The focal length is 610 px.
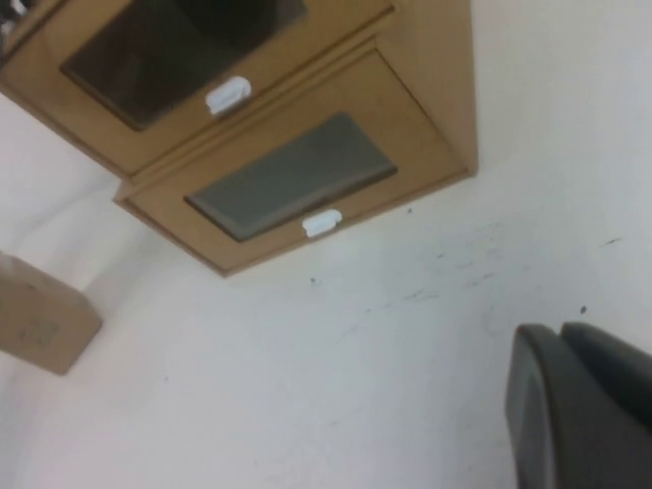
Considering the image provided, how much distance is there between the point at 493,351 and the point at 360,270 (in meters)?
0.15

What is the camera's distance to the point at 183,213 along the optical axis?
0.56 m

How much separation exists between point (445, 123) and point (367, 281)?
0.14 metres

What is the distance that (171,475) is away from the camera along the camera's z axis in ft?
1.71

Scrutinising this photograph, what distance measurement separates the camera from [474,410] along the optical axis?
0.37 meters

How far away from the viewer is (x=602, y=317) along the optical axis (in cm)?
34.8

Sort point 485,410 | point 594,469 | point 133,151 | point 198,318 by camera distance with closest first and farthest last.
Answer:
point 594,469, point 485,410, point 133,151, point 198,318

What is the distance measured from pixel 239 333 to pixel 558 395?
0.50 meters

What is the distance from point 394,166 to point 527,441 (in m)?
0.39

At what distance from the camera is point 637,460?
72mm

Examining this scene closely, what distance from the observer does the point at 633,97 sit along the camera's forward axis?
1.390ft

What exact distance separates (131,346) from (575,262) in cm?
49.6

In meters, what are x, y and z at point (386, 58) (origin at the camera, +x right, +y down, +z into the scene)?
(0.045, -0.127, 0.406)

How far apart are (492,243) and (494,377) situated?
102 millimetres

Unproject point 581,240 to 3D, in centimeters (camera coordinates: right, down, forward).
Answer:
(16.3, -0.7, 38.5)

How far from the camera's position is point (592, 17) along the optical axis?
1.633 ft

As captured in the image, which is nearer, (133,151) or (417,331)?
(417,331)

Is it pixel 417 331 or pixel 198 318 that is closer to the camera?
pixel 417 331

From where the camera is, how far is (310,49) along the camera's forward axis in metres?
0.41

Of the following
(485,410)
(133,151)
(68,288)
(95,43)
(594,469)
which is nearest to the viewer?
(594,469)

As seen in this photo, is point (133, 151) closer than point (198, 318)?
Yes

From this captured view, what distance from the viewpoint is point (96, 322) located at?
0.77 metres

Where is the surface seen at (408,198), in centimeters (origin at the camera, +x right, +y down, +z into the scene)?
(7.4, -4.4, 50.9)
